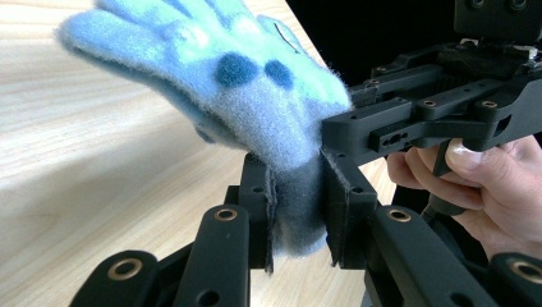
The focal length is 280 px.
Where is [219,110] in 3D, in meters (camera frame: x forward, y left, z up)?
(0.089, 0.017, 0.014)

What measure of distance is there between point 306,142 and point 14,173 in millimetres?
154

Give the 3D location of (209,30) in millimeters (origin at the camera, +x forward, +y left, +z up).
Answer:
(91, 21, 41)

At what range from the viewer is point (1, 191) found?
0.452 ft

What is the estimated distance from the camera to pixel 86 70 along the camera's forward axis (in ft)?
0.623

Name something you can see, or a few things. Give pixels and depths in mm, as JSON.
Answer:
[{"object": "glove", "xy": [256, 96], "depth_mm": 90}]

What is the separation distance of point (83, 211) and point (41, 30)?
12.4cm

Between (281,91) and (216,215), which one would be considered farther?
(281,91)

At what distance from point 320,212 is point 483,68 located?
0.119 meters

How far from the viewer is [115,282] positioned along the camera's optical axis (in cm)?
5.1

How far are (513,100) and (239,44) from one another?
0.122 m

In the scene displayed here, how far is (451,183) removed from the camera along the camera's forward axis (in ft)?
0.567

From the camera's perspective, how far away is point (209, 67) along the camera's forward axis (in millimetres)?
87

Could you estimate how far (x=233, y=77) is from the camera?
89 millimetres

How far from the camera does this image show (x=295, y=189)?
9.1 cm

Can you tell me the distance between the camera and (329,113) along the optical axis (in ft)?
0.345

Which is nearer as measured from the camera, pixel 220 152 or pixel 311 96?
pixel 311 96

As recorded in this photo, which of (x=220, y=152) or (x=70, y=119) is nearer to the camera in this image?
(x=70, y=119)
